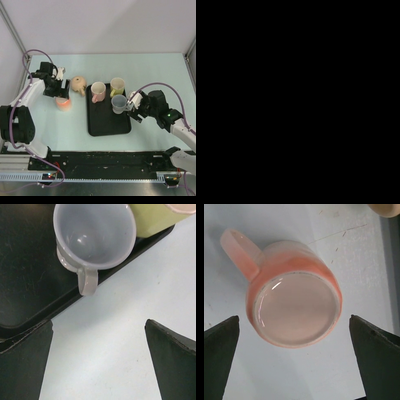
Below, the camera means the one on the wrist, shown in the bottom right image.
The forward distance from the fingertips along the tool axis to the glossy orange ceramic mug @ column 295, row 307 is 8 mm.
